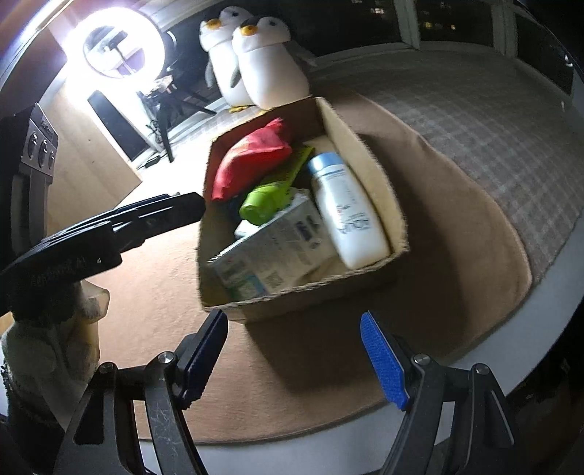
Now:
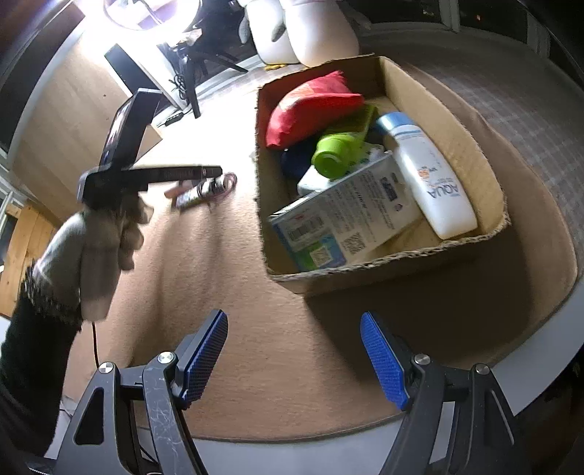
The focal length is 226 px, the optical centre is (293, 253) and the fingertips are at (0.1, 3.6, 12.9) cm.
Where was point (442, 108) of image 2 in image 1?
[360, 146]
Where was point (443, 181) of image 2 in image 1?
[355, 217]
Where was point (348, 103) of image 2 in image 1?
[276, 155]
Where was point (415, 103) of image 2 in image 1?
[342, 142]
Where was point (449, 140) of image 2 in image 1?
[367, 175]
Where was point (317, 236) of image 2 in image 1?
[243, 275]
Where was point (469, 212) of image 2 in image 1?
[379, 242]
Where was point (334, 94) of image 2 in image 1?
[263, 148]
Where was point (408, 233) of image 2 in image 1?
[327, 265]
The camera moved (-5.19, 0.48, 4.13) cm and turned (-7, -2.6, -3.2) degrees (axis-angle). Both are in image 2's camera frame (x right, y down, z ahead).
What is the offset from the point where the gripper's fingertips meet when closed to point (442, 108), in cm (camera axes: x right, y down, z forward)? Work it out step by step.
In image 1: (360, 146)
Lens distortion: too large to triangulate
Estimated depth ≈ 13.4 cm
Right of the camera ≈ 13.1 cm
Down from the camera ≈ -12.7 cm
From the fingertips = (right, down, depth) - fingertips = (13.1, -12.7, 13.4) - (0.1, 3.6, 12.9) = (13.0, -16.3, 0.5) cm
Between the fingers? no
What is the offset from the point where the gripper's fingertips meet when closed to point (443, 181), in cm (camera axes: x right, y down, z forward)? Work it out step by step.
In image 1: (355, 217)
Lens distortion: too large to triangulate
Estimated depth ≈ 13.9 cm
Right of the camera ≈ 11.6 cm
Down from the camera ≈ -5.5 cm
From the fingertips = (right, down, depth) - fingertips = (11.6, -5.5, 13.9) - (0.1, 3.6, 12.9) = (11.5, -9.1, 1.0) cm
Between the fingers? no
